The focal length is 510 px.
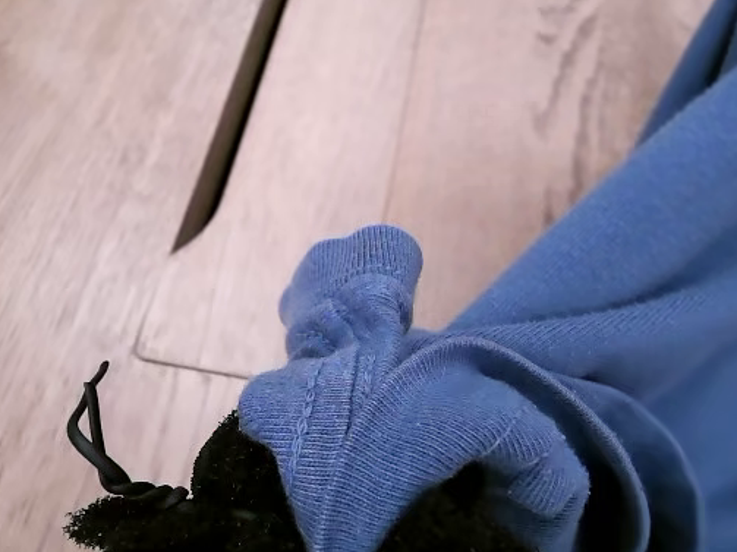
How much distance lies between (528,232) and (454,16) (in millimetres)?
121

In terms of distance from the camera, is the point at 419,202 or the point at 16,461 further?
the point at 419,202

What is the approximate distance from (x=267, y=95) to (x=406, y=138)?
0.219 feet

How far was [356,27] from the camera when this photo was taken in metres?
0.246

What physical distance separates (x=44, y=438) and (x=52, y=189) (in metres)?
0.099

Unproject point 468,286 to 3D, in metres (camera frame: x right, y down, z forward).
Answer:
(0.039, 0.004, 0.199)

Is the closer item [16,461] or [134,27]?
[16,461]

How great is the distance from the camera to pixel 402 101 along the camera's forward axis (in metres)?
0.230

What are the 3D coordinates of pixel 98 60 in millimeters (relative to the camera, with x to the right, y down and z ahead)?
(-126, -101, 233)

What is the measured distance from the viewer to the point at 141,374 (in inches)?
7.13

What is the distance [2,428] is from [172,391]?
0.057m

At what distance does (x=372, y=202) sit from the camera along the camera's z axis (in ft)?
0.691

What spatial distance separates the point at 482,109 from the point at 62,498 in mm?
221

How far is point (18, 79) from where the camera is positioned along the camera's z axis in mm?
226

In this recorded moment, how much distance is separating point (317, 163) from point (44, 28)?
154 mm

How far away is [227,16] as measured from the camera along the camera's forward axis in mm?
246

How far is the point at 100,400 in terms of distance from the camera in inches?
6.96

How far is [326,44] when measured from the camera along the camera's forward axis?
24.1 cm

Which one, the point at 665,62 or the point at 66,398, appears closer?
the point at 66,398

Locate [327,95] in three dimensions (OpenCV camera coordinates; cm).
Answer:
(-1.8, -8.2, 23.0)

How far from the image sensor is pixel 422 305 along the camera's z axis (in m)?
0.196
